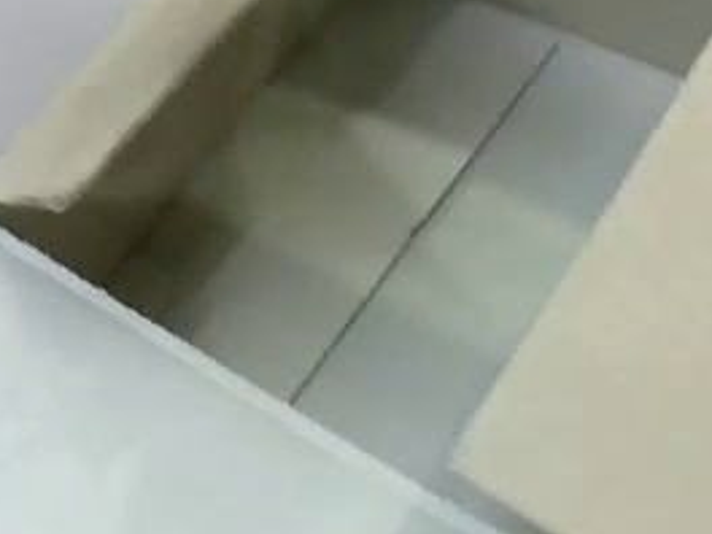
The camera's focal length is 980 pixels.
Identify whichever of pixel [683, 511] and pixel [346, 120] lies farther from the camera. Answer in JSON.
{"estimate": "pixel [346, 120]"}

Identify whichever of pixel [502, 168] and pixel [565, 486] lies farther from the camera. Answer in JSON.
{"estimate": "pixel [502, 168]"}

Identify whichever of pixel [365, 98] and pixel [373, 365] lies farther from the camera. Answer in JSON.
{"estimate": "pixel [365, 98]"}

What's the distance between pixel [125, 257] and pixel [502, 168] in m? Answer in JSON.
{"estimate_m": 0.186}

depth from camera for pixel [125, 257]
Give it in m. Answer in JSON.
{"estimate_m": 0.472}

Give an estimate of the distance between pixel [373, 365] and pixel [565, 486]. Give it in m. Answer in JSON.
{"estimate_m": 0.178}

Kindly provide the distance between pixel [365, 98] and pixel [346, 120]. Give it in m. Answer in JSON.
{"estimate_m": 0.015}

